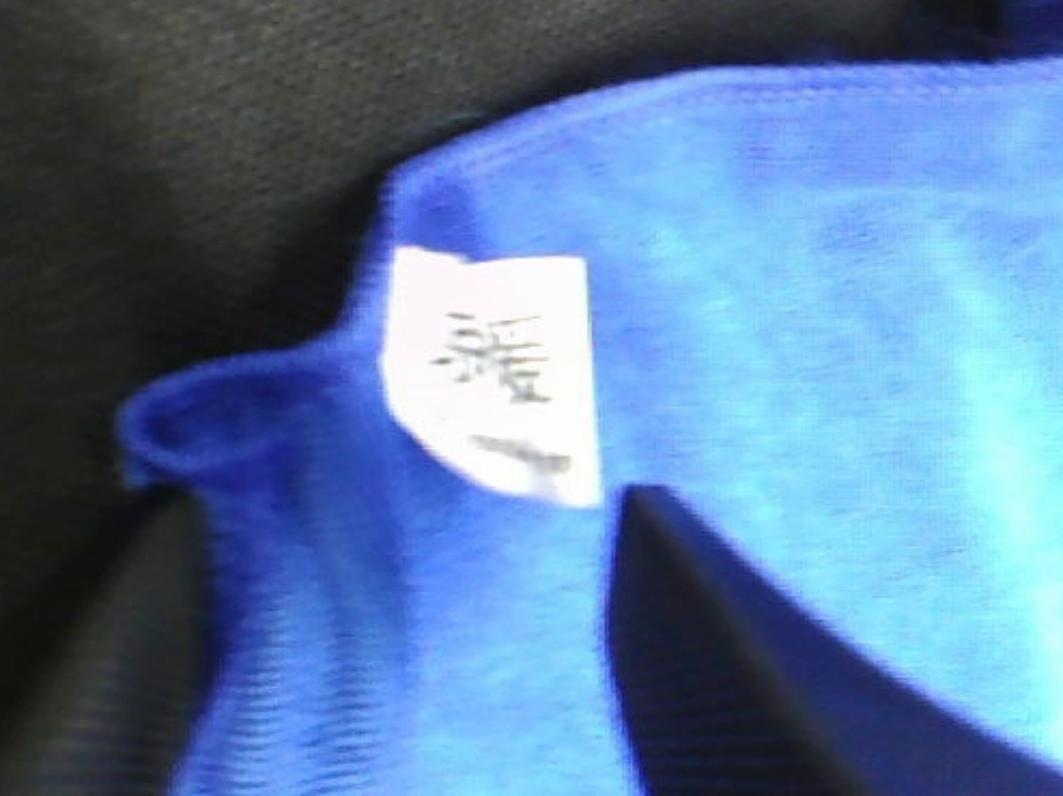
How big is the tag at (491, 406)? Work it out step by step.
Actual span ≈ 2.7 cm
Endpoints: (486, 488), (501, 258)
Span in pixels = √((501 − 486)² + (488 − 258)²) = 230 px
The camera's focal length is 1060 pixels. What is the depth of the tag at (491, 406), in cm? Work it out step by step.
Distance = focal length × actual span ÷ span in pixels = 1060 × 2.7 ÷ 230 = 12.4 cm
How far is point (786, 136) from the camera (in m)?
0.139
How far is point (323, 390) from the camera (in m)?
0.113
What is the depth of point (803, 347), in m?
0.145
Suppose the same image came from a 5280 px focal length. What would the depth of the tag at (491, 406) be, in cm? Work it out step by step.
Distance = focal length × actual span ÷ span in pixels = 5280 × 2.7 ÷ 230 = 62.0 cm
